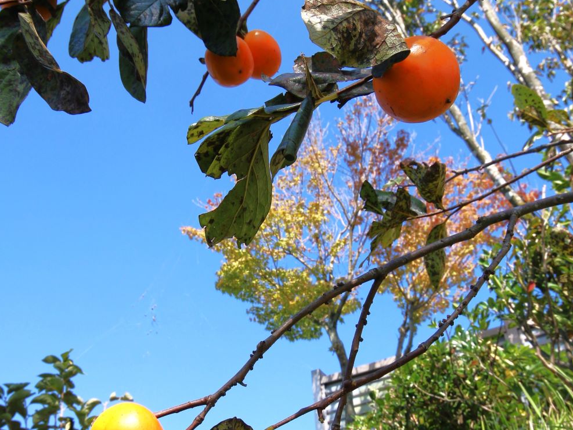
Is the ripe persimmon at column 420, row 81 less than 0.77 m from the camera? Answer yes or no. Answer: yes
